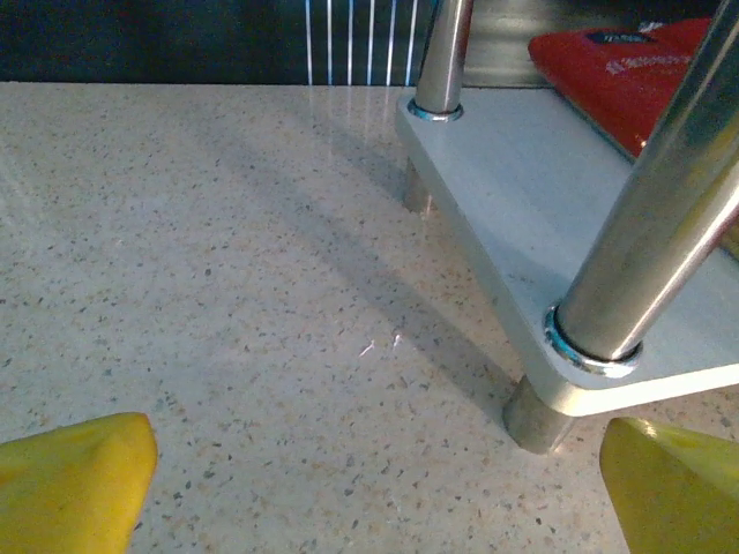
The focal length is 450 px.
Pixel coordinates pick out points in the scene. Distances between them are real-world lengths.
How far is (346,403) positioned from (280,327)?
0.052m

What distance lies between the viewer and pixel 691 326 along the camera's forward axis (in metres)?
0.149

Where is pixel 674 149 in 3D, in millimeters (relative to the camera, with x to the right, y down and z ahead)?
(65, -27, 95)

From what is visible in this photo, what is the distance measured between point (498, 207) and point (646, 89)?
11.2 cm

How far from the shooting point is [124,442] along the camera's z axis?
0.084 metres

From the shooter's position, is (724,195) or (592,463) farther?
(592,463)

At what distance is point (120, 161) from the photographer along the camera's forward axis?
1.032 feet

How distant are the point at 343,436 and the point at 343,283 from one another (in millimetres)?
86

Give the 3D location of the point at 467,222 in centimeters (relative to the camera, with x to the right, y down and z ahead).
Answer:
(3.9, -2.2, 18.1)

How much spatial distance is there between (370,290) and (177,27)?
309 mm

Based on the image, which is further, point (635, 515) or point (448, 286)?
point (448, 286)

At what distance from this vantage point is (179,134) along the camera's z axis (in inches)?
13.55

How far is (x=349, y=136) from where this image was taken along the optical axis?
1.159 feet

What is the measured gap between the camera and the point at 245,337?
0.703 ft

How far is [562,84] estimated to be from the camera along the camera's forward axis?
0.263m

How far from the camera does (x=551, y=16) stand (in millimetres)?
397

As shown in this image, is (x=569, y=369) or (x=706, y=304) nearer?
(x=569, y=369)

